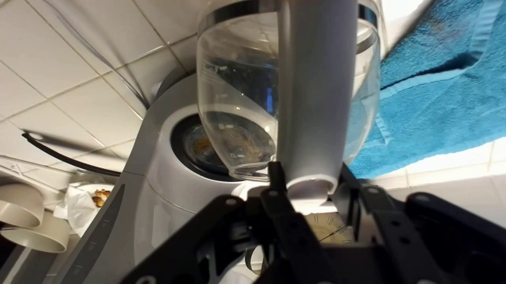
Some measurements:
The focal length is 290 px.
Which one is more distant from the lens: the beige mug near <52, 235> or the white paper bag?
The beige mug
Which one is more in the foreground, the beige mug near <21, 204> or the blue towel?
The blue towel
